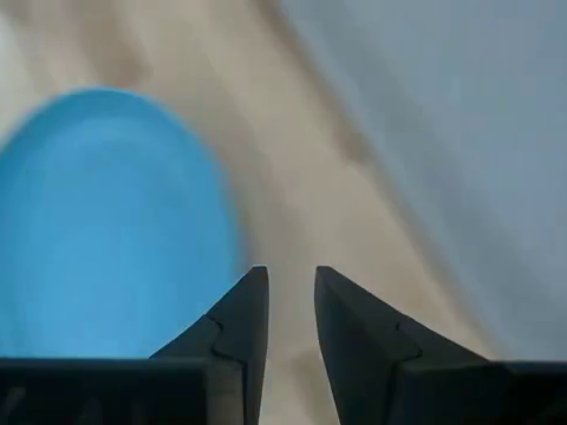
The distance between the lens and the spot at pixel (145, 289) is 25.9 centimeters.
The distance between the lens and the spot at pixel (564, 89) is 18.9 centimeters.
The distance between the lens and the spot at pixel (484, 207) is 19.6 centimeters.
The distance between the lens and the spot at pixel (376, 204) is 21.5 centimeters.
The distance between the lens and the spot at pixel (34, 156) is 28.2 centimeters.
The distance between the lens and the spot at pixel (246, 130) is 24.6 centimeters.
